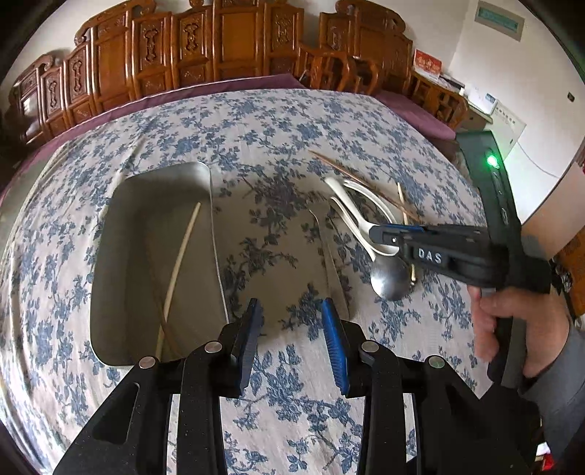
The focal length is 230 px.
Question: Would the metal tray @ (121, 263) be more than 38 centimeters from the camera in this shot? (Y/N)
Answer: N

Question: I'd like the distance from the camera to the spot at pixel (326, 380). No need to be exact.
Answer: 17 centimeters

Question: which of the pale chopstick @ (178, 264) and the tablecloth @ (292, 401) does the camera see from farther away
Answer: The pale chopstick

Question: Between the steel spoon @ (389, 279) and the metal tray @ (121, 263), how far is it? No need to be exact.
Answer: 28 centimeters

Question: Range to the steel spoon @ (389, 279)? No need to be exact.
Answer: 21 centimeters

Question: Compared with the spot at pixel (378, 75), is the spot at pixel (319, 194) closer to the camera? (Y/N)
Answer: Y

Question: Find the distance between the spot at pixel (353, 301) and the camera. No need to be exact.
Answer: 22 centimeters

Question: What's the depth to the spot at pixel (334, 194)? No need to be exact.
Answer: 30 centimeters

